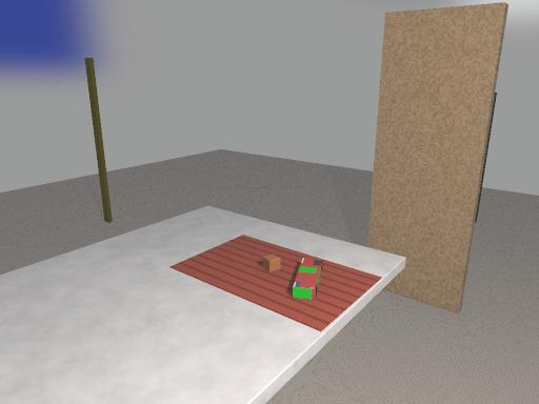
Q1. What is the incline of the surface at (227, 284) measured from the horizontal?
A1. About 0°.

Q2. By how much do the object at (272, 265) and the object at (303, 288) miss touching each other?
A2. About 4.9 cm.

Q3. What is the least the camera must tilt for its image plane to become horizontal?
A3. About 73°.

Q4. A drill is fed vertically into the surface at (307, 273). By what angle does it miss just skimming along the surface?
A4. About 90°.

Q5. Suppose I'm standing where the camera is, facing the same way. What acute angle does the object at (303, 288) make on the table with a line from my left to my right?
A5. About 78°.

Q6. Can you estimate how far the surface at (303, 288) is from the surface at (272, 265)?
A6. About 13.6 cm.

